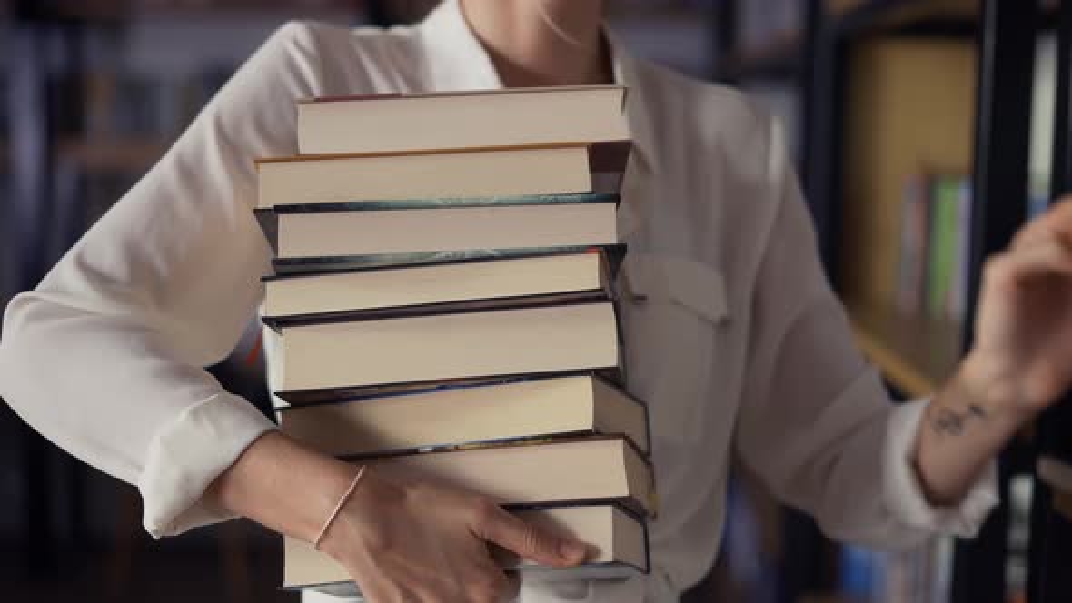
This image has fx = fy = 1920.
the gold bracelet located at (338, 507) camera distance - 3.8 ft
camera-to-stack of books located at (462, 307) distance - 3.9 ft
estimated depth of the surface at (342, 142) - 4.0 ft
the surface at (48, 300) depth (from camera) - 4.1 ft
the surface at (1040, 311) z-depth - 3.9 ft
